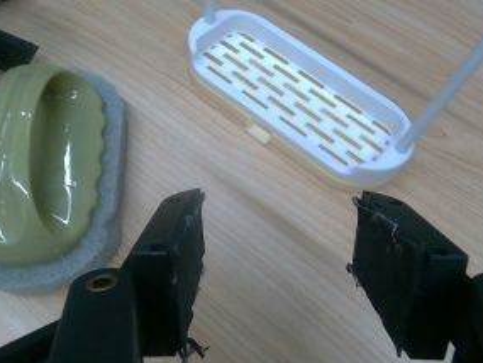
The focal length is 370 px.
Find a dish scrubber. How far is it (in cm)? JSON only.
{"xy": [33, 229], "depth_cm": 16.1}
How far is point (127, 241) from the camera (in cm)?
20.3
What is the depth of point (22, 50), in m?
0.232
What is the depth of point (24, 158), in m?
0.162
